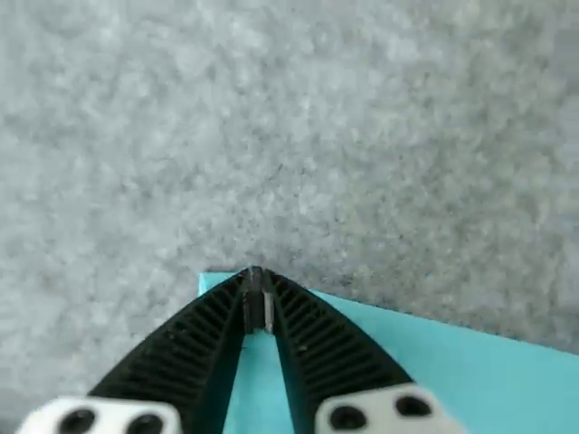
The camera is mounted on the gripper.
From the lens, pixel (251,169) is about 116 mm away.
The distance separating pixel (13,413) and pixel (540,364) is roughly 164 mm.
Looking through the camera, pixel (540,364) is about 127 mm away.
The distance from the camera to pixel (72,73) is 110 mm.
